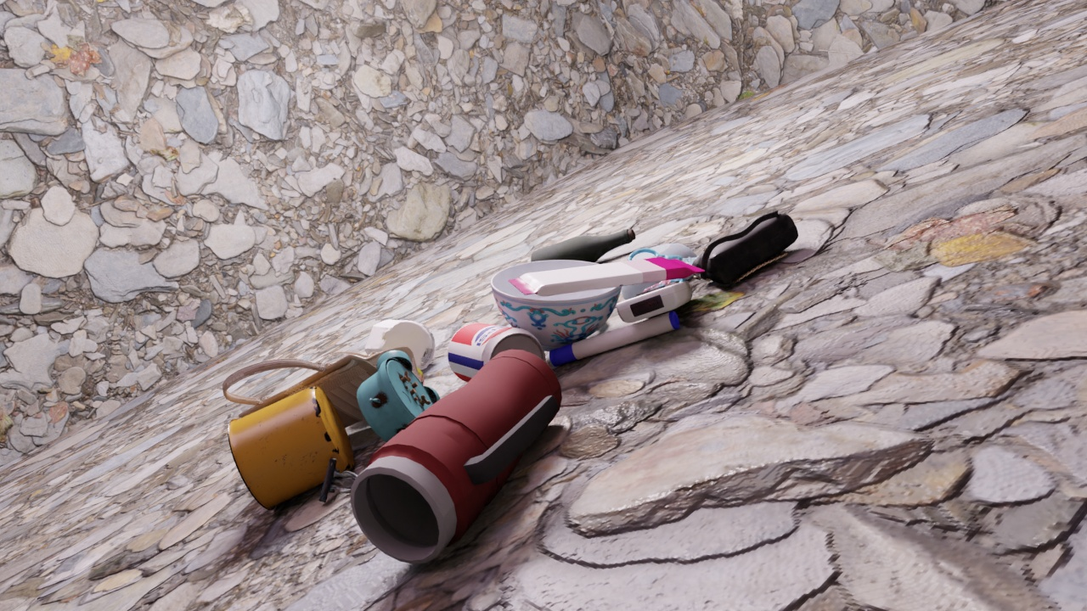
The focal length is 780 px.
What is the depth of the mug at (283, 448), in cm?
81.4
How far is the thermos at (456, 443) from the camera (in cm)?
59.7
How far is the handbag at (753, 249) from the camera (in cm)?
86.1
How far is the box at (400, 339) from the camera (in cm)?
110.3
